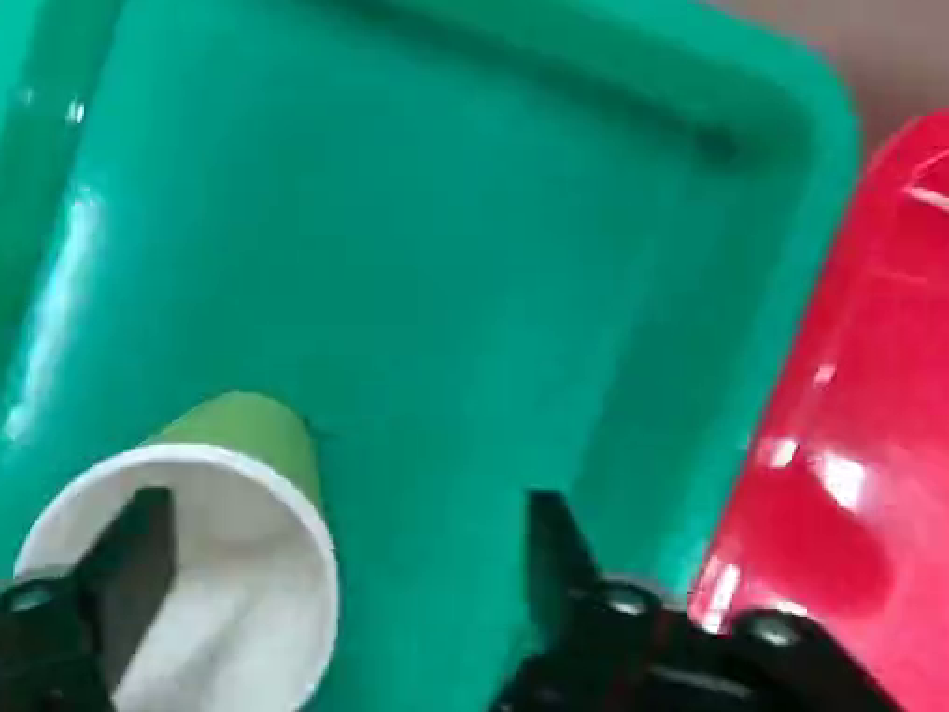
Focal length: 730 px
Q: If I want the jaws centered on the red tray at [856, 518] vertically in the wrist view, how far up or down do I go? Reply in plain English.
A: 5.6 centimeters down in the tool frame.
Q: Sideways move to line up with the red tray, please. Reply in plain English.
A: About 18.2 centimeters right, I think.
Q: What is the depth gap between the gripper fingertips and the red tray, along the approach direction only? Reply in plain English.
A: 11.3 centimeters ahead.
